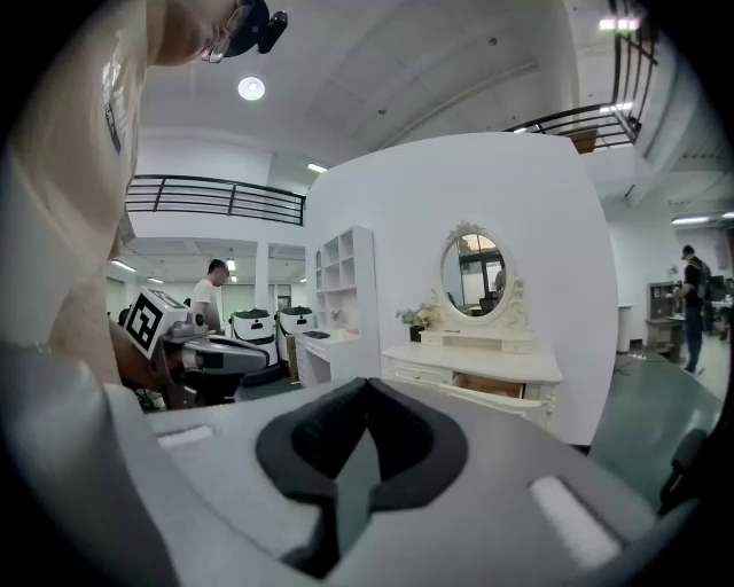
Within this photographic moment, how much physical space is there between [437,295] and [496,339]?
0.560 m

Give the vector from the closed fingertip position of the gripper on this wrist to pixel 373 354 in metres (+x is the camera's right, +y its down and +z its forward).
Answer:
(0.062, 0.668, 1.777)

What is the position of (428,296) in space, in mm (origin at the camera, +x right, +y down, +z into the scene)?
(526, 48, 1472)

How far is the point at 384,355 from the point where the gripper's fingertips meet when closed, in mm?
1142

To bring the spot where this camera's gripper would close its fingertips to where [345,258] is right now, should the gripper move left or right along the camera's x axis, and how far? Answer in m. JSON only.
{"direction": "left", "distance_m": 0.257}

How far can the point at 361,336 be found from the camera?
1.808 meters

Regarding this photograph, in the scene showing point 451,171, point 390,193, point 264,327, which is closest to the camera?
point 451,171

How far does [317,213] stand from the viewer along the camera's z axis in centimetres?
330.9

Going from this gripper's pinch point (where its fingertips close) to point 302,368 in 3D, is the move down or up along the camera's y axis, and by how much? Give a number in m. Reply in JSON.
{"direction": "down", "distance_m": 1.000}

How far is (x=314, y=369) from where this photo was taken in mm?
2017

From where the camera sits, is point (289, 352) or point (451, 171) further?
point (289, 352)

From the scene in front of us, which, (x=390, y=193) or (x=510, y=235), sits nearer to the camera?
(x=510, y=235)

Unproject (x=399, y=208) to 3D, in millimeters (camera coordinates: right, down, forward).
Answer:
(327, -867, 1696)

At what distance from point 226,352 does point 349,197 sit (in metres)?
2.718

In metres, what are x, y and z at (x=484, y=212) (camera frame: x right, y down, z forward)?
(0.849, -0.573, 1.066)

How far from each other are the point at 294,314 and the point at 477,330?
260.6 cm

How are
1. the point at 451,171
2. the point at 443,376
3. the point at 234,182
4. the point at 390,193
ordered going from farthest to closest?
the point at 234,182, the point at 390,193, the point at 451,171, the point at 443,376

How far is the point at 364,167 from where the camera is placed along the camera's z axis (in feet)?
7.066

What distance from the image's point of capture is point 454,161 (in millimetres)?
1194

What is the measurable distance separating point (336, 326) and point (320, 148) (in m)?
5.371

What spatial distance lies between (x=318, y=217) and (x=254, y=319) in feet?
7.373

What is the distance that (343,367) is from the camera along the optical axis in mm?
1634

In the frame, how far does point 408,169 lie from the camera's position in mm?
1577

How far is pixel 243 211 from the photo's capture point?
10.550ft

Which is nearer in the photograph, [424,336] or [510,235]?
[510,235]

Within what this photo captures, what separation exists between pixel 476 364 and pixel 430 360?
265mm

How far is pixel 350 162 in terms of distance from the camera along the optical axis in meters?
2.435
